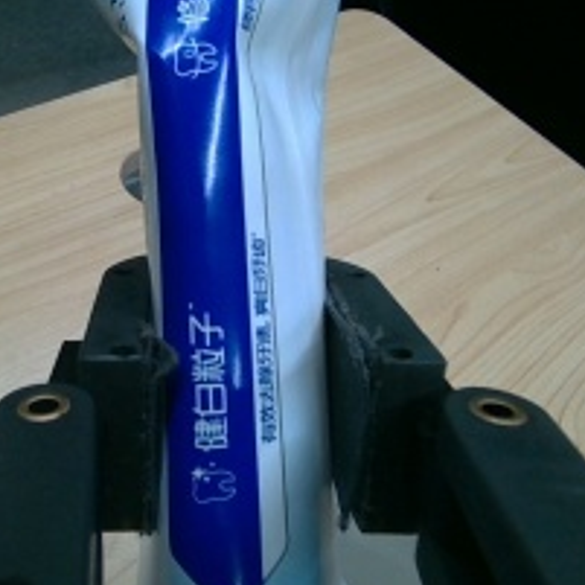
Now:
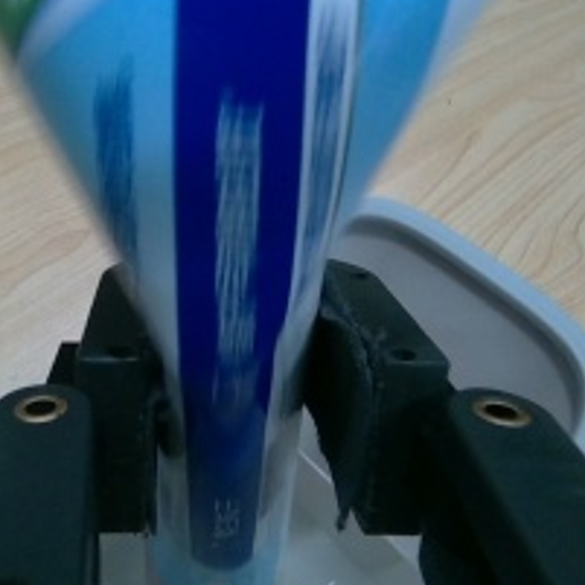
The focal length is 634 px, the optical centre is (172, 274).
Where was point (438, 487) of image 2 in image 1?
on the gripper
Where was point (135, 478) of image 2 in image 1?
on the gripper
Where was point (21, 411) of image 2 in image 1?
on the gripper
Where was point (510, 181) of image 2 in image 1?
[496, 361]
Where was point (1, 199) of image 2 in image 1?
out of view
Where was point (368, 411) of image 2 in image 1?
on the gripper
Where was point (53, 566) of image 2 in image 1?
on the gripper
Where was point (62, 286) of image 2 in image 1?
hidden
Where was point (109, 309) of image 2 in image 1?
on the gripper
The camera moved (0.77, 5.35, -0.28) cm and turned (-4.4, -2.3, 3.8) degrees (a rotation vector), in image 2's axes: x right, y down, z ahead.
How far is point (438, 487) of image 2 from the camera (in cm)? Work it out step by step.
Same point in image 1: it moves with the camera, so can't triangulate
Depth by eye ≈ 7.4 cm
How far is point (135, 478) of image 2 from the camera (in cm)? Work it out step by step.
Same point in image 1: it moves with the camera, so can't triangulate
Depth by eye ≈ 8.0 cm
